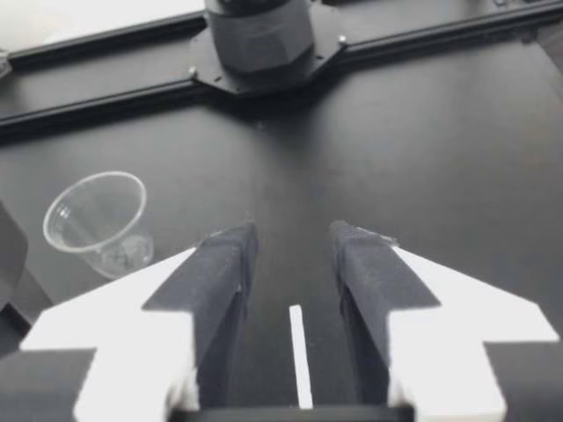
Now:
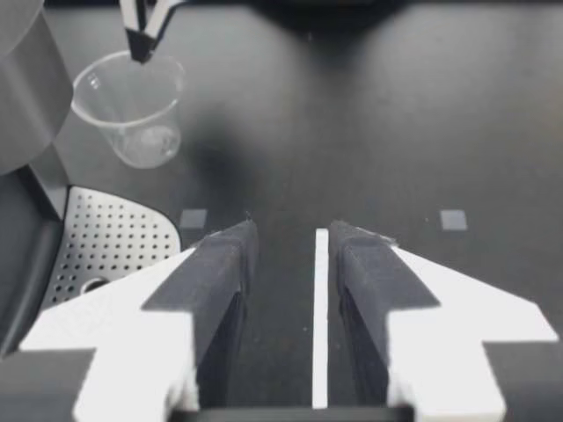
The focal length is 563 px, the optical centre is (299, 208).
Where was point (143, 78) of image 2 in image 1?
[111, 197]
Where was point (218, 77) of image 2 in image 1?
[182, 179]
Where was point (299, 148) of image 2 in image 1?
[265, 232]
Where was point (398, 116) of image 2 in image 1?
[353, 184]
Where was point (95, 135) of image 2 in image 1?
[76, 257]
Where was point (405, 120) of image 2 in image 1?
[361, 187]
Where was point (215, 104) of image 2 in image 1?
[182, 205]
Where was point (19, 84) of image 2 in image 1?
out of view
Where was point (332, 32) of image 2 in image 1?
[281, 115]
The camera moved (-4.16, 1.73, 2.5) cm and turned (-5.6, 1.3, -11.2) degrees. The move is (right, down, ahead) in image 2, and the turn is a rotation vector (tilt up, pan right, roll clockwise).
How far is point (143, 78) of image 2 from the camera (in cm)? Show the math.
Same point in image 1: (111, 197)
Lens distortion: small
With the camera's turn undone = (111, 197) rotated by (5.6, -1.3, 11.2) degrees = (106, 103)
Disparity in x = 106 - 143 = -37 px
Pixels from centre = 106 - 299 = -193 px
Depth = (focal length × move right - pixels from centre × move ahead) / disparity = (563 × (-4.16) - (-193) × 2.5) / (-37) = (-2342.08 - (-482.5)) / (-37) = -1859.58 / (-37) = 50.3 cm
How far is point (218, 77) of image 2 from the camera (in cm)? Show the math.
Same point in image 1: (182, 179)
Lens distortion: small
With the camera's turn undone = (182, 179) rotated by (5.6, -1.3, 11.2) degrees = (181, 100)
Disparity in x = 181 - 218 = -37 px
Pixels from centre = 181 - 299 = -118 px
Depth = (focal length × move right - pixels from centre × move ahead) / disparity = (563 × (-4.16) - (-118) × 2.5) / (-37) = (-2342.08 - (-295)) / (-37) = -2047.08 / (-37) = 55.3 cm
